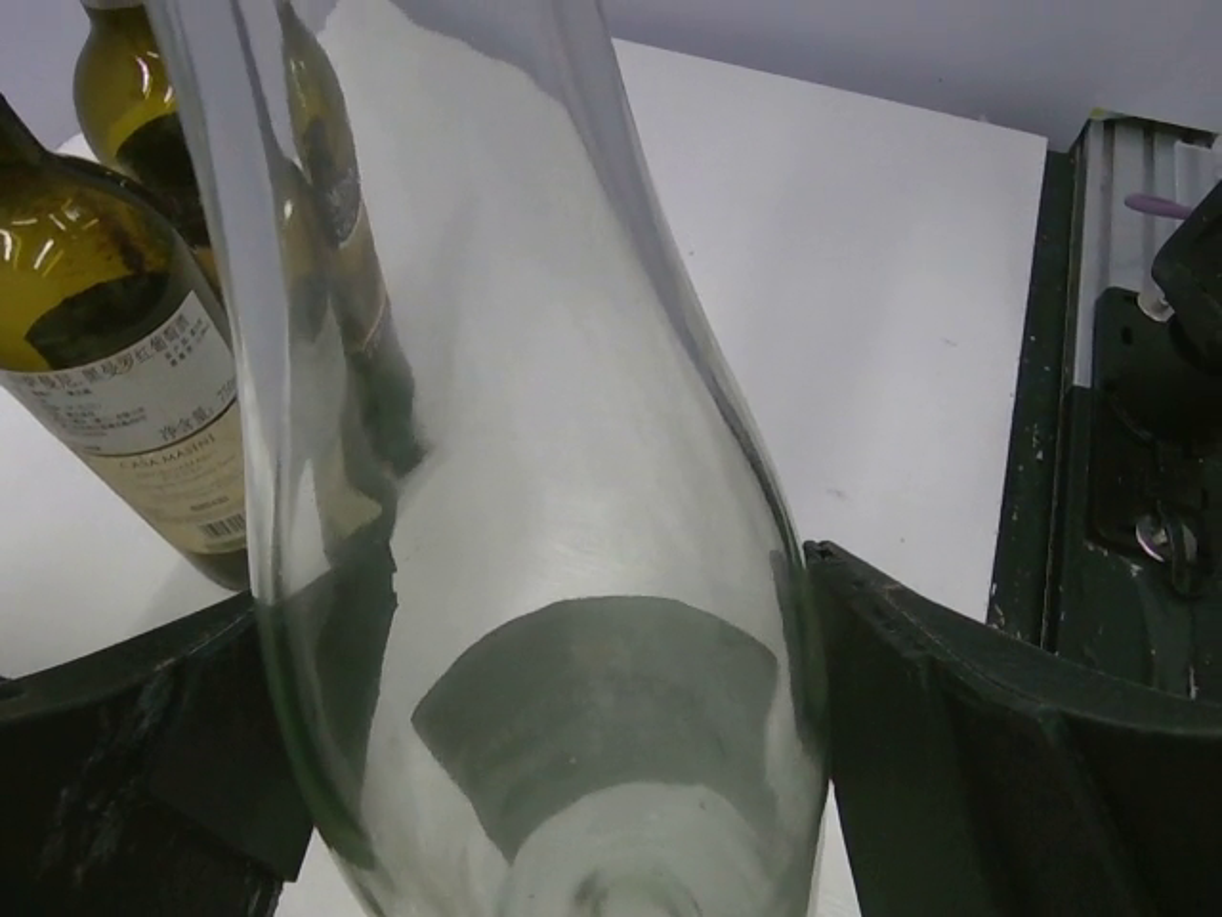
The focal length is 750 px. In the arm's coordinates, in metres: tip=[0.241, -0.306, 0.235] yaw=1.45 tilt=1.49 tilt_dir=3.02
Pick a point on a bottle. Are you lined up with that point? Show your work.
Bottle: pixel (117, 354)
Spot straight below the gripper: (604, 795)
Error right in the picture ~ -0.149 m
Error up in the picture ~ 0.092 m
Picture right, in the arm's axes = (cos(yaw), sin(yaw)) = (cos(1.45), sin(1.45)) = (0.121, 0.993)
Picture up, in the arm's axes = (-sin(yaw), cos(yaw)) = (-0.993, 0.121)
Move = error right * picture right + error up * picture up = -0.149 * (0.121, 0.993) + 0.092 * (-0.993, 0.121) = (-0.109, -0.137) m
New position = tip + move = (0.241, -0.306) + (-0.109, -0.137) = (0.132, -0.443) m
Length of the move = sqrt((-0.109)**2 + (-0.137)**2) = 0.175 m
Lined up (within 0.02 m)? 0.175 >= 0.02, so no
